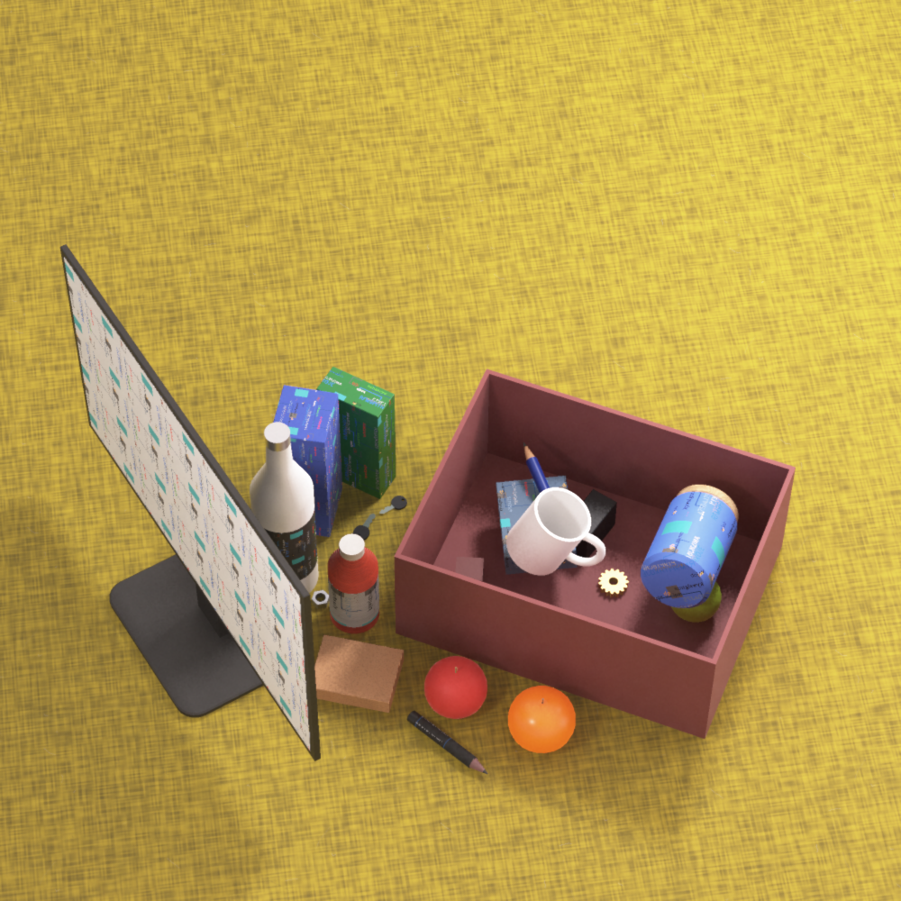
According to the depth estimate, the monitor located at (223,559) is 3.31 m from the camera.
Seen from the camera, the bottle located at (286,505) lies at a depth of 3.44 m.
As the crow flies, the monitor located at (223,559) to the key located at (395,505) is 0.42 m.
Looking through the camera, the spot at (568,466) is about 3.68 m away.
